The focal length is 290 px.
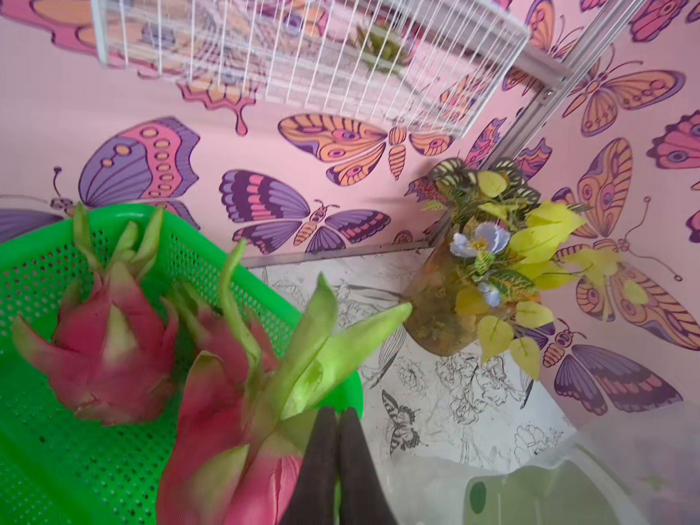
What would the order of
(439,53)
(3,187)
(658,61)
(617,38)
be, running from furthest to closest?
(617,38) > (658,61) > (439,53) > (3,187)

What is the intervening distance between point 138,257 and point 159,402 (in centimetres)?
14.6

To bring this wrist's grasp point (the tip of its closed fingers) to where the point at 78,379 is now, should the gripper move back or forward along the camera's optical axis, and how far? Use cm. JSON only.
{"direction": "forward", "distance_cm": 14.4}

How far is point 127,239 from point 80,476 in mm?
218

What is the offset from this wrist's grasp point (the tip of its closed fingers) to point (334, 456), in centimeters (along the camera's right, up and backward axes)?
(0.0, 0.4, 2.3)

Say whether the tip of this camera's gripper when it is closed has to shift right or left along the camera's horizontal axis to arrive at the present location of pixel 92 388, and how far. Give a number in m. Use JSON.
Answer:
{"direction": "left", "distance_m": 0.214}

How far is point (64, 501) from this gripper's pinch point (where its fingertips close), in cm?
31.9

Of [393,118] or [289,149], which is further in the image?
[393,118]

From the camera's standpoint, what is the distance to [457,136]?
1.838 feet

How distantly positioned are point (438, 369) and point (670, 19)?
617 millimetres

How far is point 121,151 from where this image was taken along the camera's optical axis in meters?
0.310

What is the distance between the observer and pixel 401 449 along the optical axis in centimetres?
41.0

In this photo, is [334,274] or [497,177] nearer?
[497,177]

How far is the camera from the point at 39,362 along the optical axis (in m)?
0.238

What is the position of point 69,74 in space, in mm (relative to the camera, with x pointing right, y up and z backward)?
(-249, 157, -248)

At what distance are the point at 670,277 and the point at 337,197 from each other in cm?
54.5

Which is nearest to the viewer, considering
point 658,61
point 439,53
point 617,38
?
point 439,53

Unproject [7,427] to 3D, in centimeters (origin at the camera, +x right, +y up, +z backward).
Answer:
(-31.5, -14.2, -26.0)

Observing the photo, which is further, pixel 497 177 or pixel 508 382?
pixel 508 382

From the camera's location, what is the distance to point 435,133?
53.2 centimetres

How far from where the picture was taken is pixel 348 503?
6.1 cm

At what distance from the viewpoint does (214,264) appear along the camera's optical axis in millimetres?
358

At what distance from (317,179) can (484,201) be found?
25.7 centimetres

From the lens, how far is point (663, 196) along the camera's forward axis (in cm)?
48.1

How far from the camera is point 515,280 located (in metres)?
0.362

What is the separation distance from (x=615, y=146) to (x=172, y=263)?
2.387 feet

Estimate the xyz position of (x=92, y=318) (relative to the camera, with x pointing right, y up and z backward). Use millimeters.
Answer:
(-232, -47, -257)
